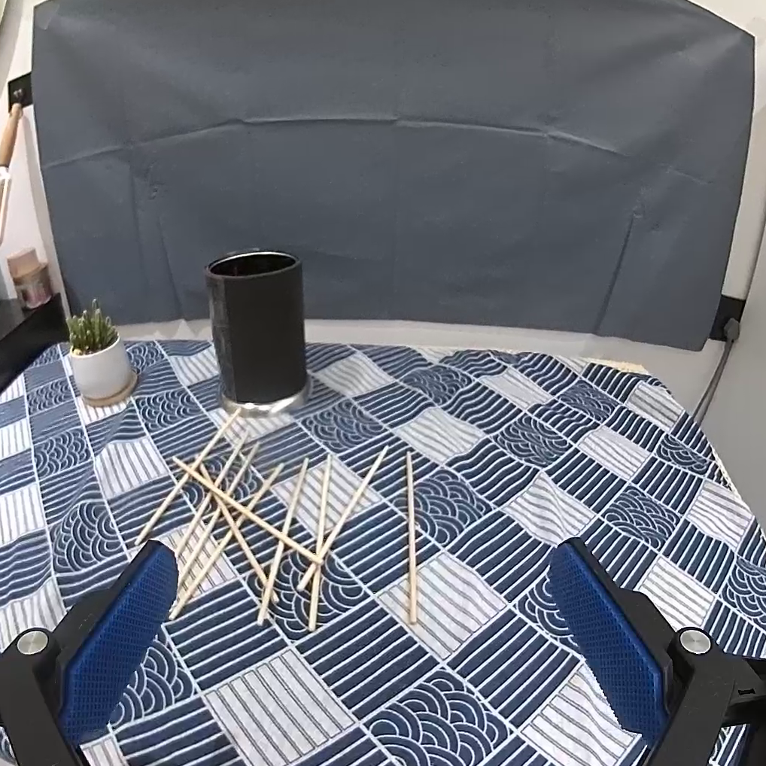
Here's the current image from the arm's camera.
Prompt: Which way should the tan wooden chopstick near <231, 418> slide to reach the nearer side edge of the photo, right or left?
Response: Left.

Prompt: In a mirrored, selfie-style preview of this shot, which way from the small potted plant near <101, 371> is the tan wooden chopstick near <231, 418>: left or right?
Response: Left.

